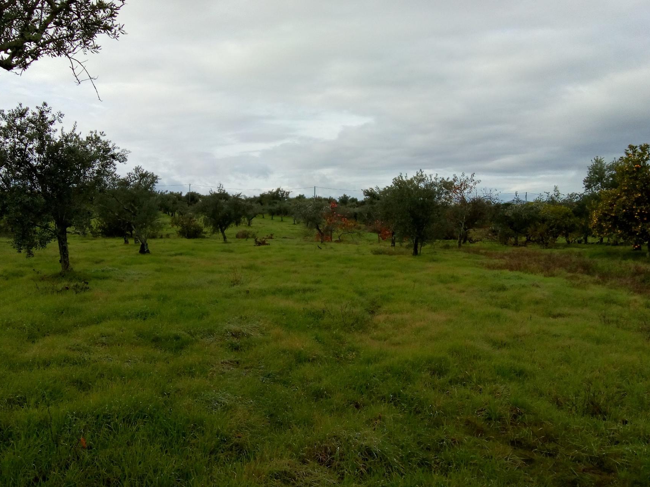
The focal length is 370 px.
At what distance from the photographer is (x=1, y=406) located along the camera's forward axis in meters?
5.71

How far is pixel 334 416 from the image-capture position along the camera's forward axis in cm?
638

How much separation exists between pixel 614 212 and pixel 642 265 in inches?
157

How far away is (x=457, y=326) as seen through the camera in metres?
11.6

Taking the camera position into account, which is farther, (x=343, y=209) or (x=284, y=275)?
(x=343, y=209)

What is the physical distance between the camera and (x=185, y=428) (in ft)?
18.5

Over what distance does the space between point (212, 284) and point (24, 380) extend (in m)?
10.1

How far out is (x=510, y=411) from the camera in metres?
6.82

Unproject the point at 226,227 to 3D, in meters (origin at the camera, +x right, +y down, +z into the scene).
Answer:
(-11.19, -1.72, 41.82)

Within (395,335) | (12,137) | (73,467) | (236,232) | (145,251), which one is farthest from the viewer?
(236,232)

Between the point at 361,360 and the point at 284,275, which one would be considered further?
the point at 284,275

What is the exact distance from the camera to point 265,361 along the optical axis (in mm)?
8541

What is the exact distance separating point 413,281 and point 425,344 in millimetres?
8850

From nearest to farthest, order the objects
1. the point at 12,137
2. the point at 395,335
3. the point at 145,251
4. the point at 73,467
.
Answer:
the point at 73,467, the point at 395,335, the point at 12,137, the point at 145,251

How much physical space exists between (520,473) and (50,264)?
77.8 feet

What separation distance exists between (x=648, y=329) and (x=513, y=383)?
23.5ft

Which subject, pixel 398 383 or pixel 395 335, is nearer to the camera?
pixel 398 383

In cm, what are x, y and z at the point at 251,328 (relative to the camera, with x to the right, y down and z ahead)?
(-215, 246, 1068)

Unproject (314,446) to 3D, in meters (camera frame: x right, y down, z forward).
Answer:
(-0.16, 3.06, 5.51)

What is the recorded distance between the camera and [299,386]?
7439 millimetres

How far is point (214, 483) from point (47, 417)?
9.70 feet

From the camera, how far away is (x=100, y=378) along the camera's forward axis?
7.05 m

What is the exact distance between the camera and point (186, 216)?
4471 cm
